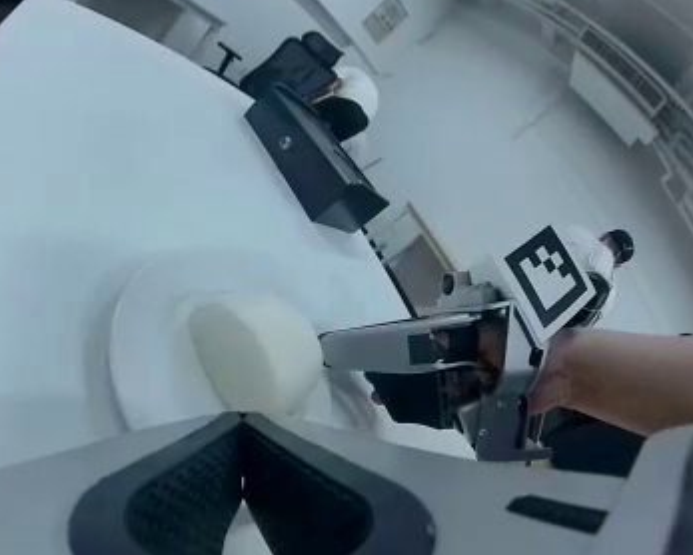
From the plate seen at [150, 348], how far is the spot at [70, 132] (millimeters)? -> About 172 mm
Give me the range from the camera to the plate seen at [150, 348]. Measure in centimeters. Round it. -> About 12 cm
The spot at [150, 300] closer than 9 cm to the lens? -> No
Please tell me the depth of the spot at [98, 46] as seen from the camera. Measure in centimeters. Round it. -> About 23 cm
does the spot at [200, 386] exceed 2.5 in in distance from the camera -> Yes
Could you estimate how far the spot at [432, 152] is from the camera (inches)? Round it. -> About 141 in
